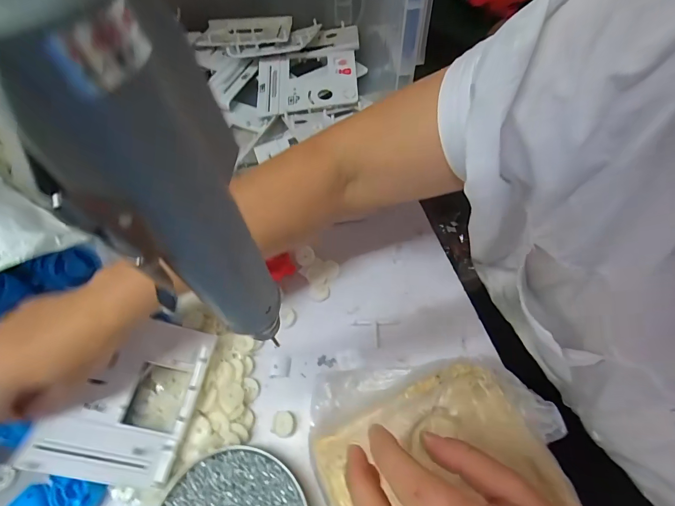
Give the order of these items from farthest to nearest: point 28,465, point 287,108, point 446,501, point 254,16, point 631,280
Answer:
point 254,16 → point 287,108 → point 28,465 → point 631,280 → point 446,501

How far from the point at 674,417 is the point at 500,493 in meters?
0.150

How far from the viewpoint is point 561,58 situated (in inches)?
7.55

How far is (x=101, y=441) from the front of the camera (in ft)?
1.048

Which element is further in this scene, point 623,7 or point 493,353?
point 493,353

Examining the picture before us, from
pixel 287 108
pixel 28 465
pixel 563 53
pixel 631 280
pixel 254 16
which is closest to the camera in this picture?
pixel 563 53

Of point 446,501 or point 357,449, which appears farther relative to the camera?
point 357,449

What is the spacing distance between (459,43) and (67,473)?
0.863m

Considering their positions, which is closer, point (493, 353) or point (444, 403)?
point (444, 403)

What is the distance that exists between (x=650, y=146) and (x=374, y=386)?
28.4cm

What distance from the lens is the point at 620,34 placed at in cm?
17.8

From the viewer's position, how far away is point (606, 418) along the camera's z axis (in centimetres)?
29.3

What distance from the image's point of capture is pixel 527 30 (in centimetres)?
20.2

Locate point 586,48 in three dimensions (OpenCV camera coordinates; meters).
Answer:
(0.130, -0.106, 0.186)

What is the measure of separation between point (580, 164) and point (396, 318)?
229 millimetres

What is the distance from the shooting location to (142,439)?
328mm

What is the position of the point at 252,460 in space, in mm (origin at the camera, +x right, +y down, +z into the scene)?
(-76, 187, 321)

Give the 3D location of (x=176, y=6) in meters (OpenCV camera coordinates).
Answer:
(-0.268, -0.411, 0.594)

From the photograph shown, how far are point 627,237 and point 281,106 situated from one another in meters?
0.422

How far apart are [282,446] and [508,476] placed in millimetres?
217

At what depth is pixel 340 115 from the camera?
0.498 meters

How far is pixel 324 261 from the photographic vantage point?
1.412 ft

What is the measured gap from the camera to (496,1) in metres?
0.560
